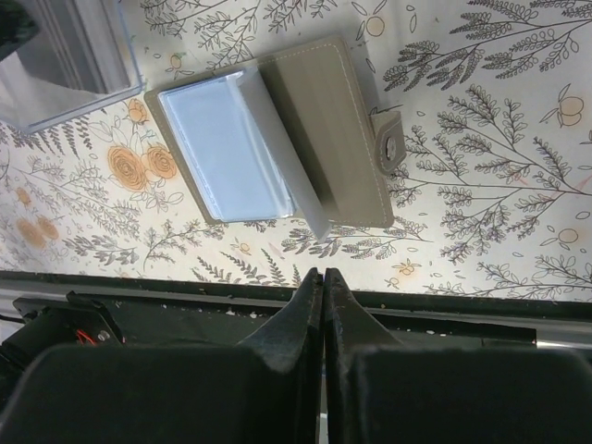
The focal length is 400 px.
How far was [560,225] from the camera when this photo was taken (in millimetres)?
201

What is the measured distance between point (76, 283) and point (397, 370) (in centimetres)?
53.0

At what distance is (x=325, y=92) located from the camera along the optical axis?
199mm

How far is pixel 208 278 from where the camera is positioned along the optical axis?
14.27 inches

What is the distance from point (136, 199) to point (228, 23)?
0.590ft

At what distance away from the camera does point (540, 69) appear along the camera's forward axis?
0.563ft

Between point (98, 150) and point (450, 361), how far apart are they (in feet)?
1.183

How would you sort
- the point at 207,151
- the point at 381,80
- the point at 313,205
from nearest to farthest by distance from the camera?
the point at 381,80
the point at 313,205
the point at 207,151

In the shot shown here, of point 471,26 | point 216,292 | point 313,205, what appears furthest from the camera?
point 216,292

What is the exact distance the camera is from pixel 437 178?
21.9 centimetres

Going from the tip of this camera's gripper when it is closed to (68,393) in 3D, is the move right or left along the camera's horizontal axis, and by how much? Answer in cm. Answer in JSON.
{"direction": "left", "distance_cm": 2.9}

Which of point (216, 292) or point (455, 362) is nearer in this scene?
point (455, 362)

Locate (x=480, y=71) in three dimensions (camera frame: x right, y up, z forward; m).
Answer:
(0.087, 0.071, 0.183)

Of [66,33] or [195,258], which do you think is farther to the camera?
[195,258]

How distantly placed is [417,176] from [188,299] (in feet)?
0.870

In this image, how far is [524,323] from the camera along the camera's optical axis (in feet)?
0.795

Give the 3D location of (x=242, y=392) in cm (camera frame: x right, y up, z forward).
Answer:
(-0.4, -1.4, 3.2)

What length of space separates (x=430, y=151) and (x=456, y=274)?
8.3cm

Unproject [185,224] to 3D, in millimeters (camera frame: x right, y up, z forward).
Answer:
(-91, -2, 339)

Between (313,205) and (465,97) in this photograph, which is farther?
(313,205)

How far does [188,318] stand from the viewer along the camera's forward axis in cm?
41.2

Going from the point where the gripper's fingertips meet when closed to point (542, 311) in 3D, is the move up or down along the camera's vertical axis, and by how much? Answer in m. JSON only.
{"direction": "down", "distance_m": 0.035}

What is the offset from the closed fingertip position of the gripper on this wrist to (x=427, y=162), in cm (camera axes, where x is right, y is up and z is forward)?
(6.2, 5.3, 6.8)

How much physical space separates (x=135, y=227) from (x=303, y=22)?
9.65 inches

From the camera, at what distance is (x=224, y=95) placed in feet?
0.799

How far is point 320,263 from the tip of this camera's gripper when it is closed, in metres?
0.144

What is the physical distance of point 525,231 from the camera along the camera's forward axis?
0.691ft
